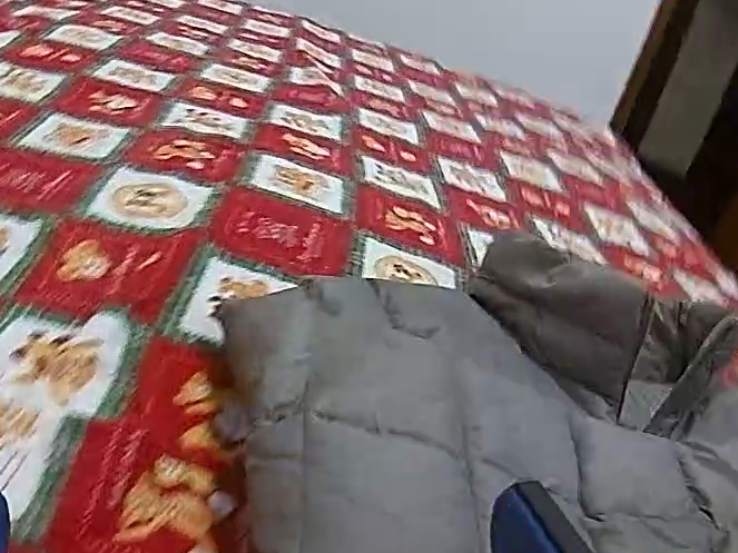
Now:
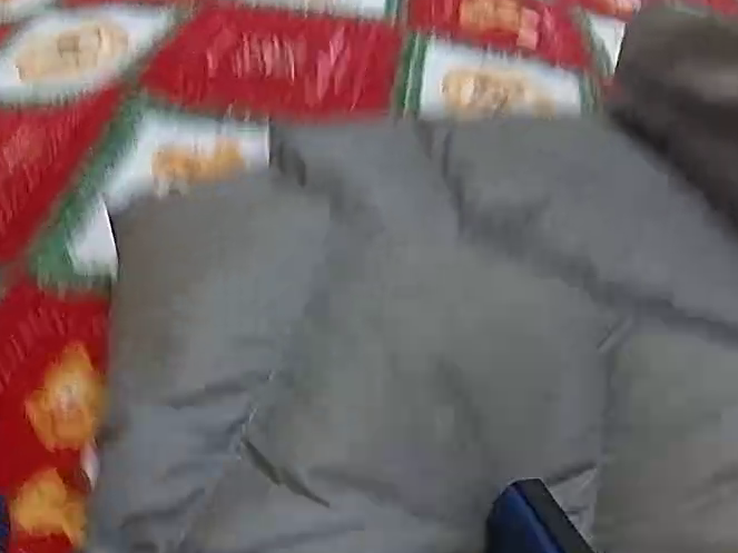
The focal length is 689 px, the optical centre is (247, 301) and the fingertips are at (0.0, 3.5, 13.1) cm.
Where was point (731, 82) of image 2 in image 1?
[543, 279]
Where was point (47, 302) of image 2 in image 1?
[174, 346]
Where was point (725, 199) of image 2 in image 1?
[531, 342]
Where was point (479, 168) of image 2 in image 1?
[404, 307]
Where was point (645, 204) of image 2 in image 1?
[489, 338]
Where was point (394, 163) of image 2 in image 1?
[359, 297]
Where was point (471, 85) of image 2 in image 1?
[391, 267]
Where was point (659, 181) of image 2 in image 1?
[497, 328]
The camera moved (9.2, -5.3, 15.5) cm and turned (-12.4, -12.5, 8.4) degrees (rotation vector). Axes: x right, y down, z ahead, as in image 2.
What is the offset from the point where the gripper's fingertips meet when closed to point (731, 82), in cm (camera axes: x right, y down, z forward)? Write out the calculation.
Same point in image 1: (543, 279)
Lens distortion: too large to triangulate
Estimated depth ≈ 17.5 cm
Right of the camera ≈ 15.8 cm
Down from the camera ≈ -7.1 cm
From the fingertips = (right, down, depth) − fingertips = (15.8, -7.1, 17.5) − (0.0, 3.5, 13.1) = (15.8, -10.6, 4.4) cm
Between the fingers? no
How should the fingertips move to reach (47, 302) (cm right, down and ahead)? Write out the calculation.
Same point in image 1: (174, 346)
Lens distortion: small
Corrected for the turn = (174, 346) rotated by (12.4, 12.5, -8.4) degrees = (321, 195)
Shift in x = 321 − 47 = 274 px
Pixels from centre = 321 − 247 = 74 px
Depth = (focal length × move right − pixels from centre × move ahead) / shift = (689 × 9.2 − 74 × 15.5) / 274 = (6338.8 − 1147) / 274 = 5191.8 / 274 = 18.9 cm
Right of the camera = (x − centre x) × depth / focal length = (47 − 247) × 18.9 / 689 = -5.5 cm
Down from the camera = (y − centre y) × depth / focal length = (302 − 301) × 18.9 / 689 = 0.0 cm
From the fingertips = (right, down, depth) − fingertips = (-5.5, 0.0, 18.9) − (0.0, 3.5, 13.1) = (-5.5, -3.5, 5.8) cm
Between the fingers? no
